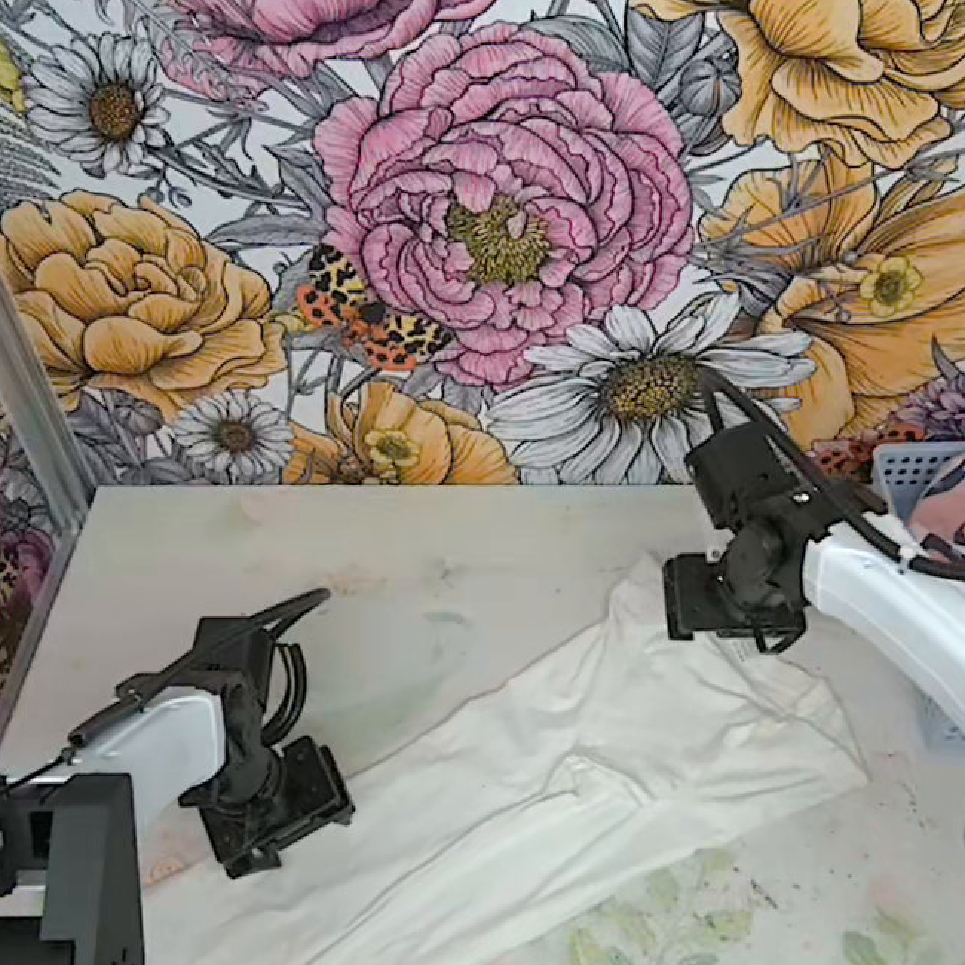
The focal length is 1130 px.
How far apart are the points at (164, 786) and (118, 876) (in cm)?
12.0
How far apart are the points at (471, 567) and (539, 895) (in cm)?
38.4
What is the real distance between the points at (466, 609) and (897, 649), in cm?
55.5
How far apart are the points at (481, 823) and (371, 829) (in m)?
0.095
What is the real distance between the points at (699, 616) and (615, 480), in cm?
41.0
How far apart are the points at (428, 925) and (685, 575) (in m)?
0.355
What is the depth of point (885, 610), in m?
0.676
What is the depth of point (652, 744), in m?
1.027
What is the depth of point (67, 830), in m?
0.506
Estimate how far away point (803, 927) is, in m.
0.930
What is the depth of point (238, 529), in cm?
123.4
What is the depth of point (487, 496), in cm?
126.1
